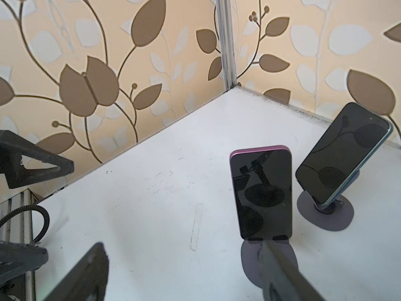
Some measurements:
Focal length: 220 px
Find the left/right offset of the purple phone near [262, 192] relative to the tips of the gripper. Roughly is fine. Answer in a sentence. The left-right offset of the purple phone near [262, 192] with respect to the end effector is 10cm right.
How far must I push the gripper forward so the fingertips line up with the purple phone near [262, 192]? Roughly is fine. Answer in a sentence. For the fingertips to be even with the purple phone near [262, 192], the arm must advance 16cm.
